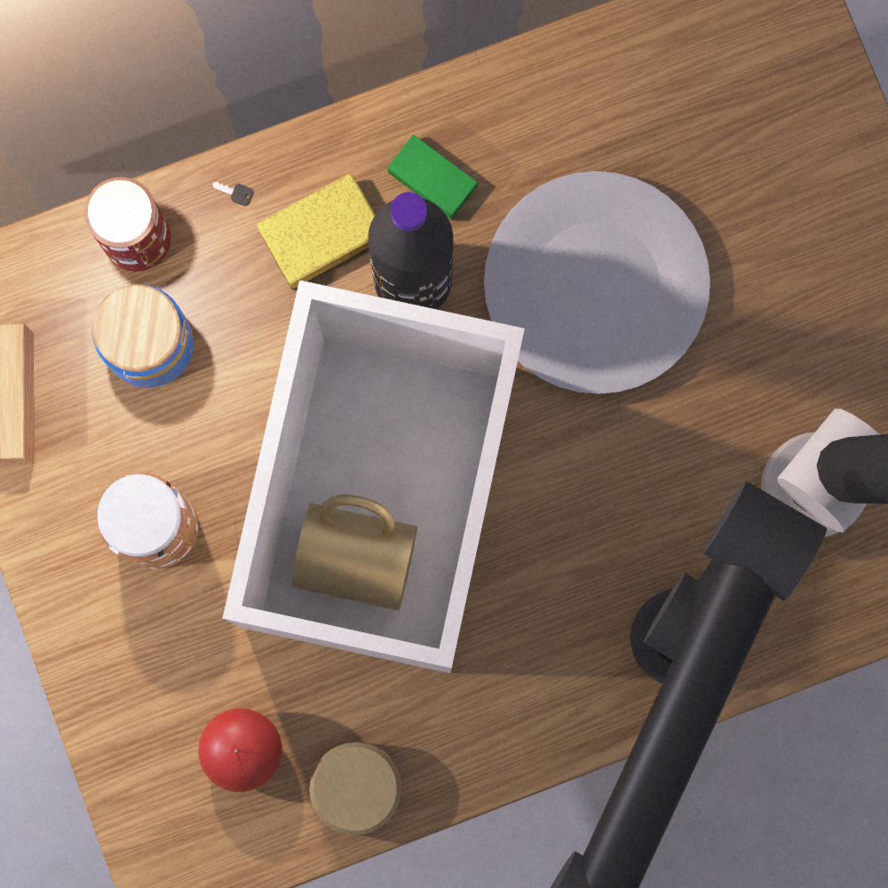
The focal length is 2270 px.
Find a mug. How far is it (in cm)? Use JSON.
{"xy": [354, 552], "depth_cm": 208.4}
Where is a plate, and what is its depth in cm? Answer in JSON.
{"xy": [598, 281], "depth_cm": 219.6}
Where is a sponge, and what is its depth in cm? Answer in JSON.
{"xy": [319, 231], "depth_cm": 216.9}
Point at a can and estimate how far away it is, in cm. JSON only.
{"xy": [355, 788], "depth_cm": 210.6}
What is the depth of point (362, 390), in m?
2.184
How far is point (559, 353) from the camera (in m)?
2.182
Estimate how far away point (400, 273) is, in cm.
200.3
